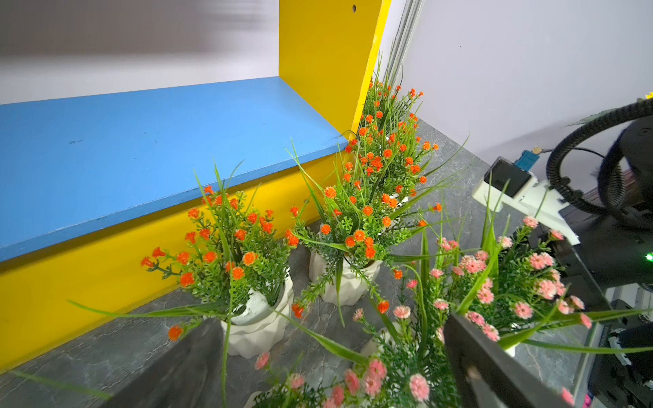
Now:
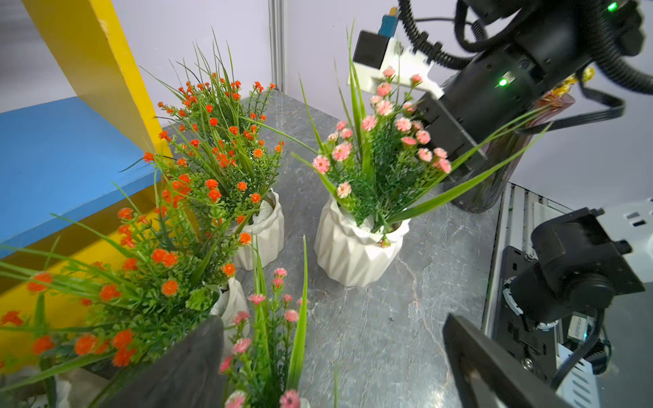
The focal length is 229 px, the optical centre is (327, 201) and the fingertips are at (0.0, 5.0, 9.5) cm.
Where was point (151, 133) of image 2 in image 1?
[356, 115]
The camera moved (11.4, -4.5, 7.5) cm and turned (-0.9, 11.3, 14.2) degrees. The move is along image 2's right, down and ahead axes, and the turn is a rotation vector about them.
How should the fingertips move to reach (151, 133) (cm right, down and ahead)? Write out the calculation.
Match in image 1: (356, 115)
Lens distortion: small
With the camera's turn undone = (356, 115) rotated by (0.9, -11.3, -14.2) degrees = (288, 112)
Disparity in x = 288 - 151 = 137 px
Pixels from centre = 288 - 327 = -39 px
Depth = (focal length * move right - pixels from centre * move ahead) / disparity = (229 * 11.4 - (-39) * 7.5) / 137 = (2610.6 - (-292.5)) / 137 = 2903.1 / 137 = 21.2 cm
Right of the camera ≈ -16.4 cm
Down from the camera ≈ -5.9 cm
From the fingertips = (right, down, depth) - fingertips = (-16.4, -5.9, 21.2) - (0.0, 5.0, 9.5) = (-16.4, -10.9, 11.7) cm
Would closing now pinch that exact spot? no
